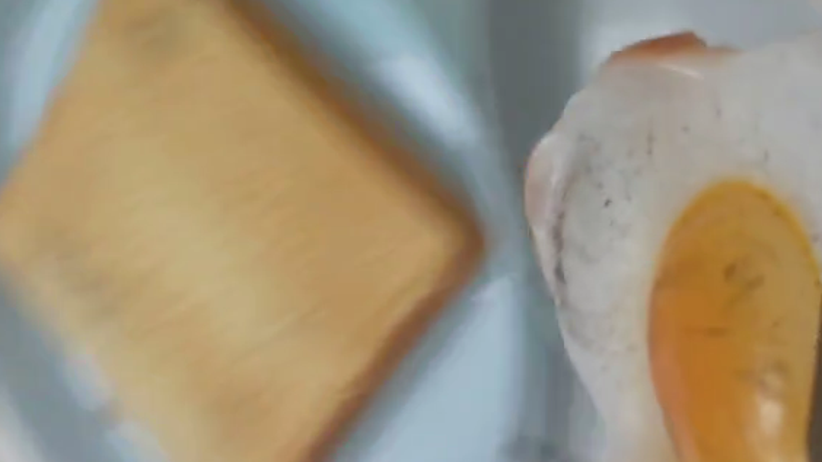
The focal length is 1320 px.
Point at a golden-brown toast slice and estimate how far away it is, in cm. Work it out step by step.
Pixel: (222, 233)
Edge pixels: (54, 93), (366, 401)
Span in the image = √((366 − 54)² + (401 − 93)²) = 438 px
Actual span ≈ 10.8 cm
Depth = focal length × actual span / span in the image = 1320 × 10.8 / 438 = 32.5 cm
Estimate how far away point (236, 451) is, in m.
0.309
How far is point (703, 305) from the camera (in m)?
0.137
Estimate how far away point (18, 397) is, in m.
0.361
